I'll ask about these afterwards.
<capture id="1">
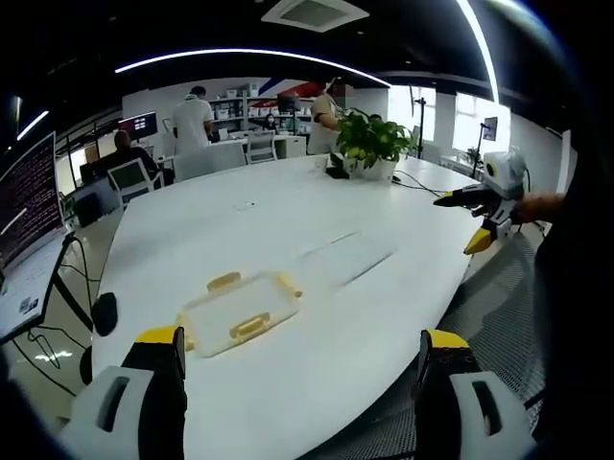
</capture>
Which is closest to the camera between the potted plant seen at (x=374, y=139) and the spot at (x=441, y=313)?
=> The spot at (x=441, y=313)
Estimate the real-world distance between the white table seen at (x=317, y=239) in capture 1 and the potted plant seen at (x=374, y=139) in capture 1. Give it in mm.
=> 577 millimeters
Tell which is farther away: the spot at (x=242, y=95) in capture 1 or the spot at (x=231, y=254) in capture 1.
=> The spot at (x=242, y=95) in capture 1
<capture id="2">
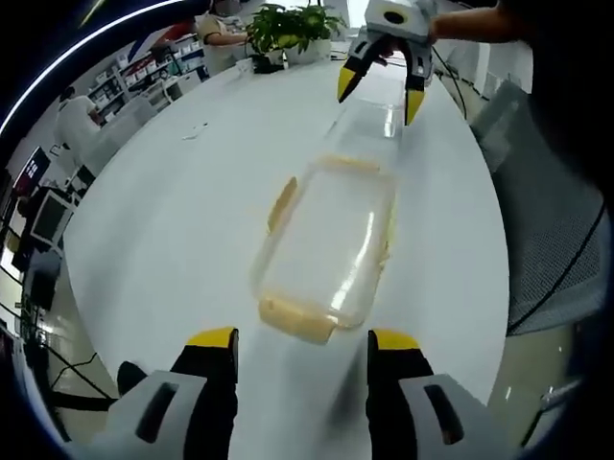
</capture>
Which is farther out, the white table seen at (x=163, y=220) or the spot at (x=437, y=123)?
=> The spot at (x=437, y=123)
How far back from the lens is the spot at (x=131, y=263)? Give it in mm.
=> 216 millimeters
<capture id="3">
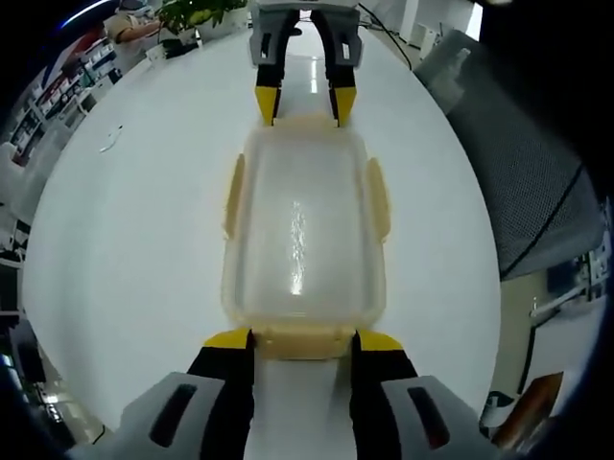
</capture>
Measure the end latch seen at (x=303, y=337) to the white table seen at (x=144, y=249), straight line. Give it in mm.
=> 164 millimeters
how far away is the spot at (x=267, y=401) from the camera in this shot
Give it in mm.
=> 112 millimeters
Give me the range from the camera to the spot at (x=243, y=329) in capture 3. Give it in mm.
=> 101 millimeters
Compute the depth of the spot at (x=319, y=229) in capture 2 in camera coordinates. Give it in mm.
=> 199 millimeters
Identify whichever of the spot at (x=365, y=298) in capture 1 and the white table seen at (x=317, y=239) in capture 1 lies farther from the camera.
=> The white table seen at (x=317, y=239) in capture 1
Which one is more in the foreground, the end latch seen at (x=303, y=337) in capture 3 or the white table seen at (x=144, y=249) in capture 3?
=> The end latch
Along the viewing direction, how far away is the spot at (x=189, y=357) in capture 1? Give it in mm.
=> 207 millimeters
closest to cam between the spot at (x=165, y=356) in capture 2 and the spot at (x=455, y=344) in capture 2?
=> The spot at (x=455, y=344) in capture 2
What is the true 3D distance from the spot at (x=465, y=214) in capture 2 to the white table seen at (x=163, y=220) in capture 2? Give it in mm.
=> 397 millimeters
